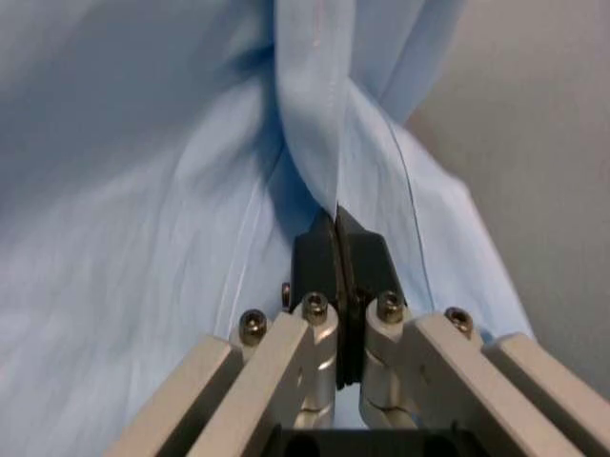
How far back from the lens is the spot at (590,112)?
1) 18 cm 2) 35 cm 3) 71 cm 4) 9 cm
Answer:
2
Looking at this photo, what's the depth of the spot at (556,55)?
1) 36 cm 2) 19 cm
Answer:
1
I want to know how far the spot at (556,55) is from the spot at (568,109).
1) 3 cm 2) 5 cm
Answer:
2
Need depth of the spot at (568,109) from the camera.
1) 59 cm 2) 35 cm
Answer:
2
Work out how far the spot at (564,40) is from the camera's viewpoint.
1) 37 cm 2) 22 cm 3) 13 cm
Answer:
1
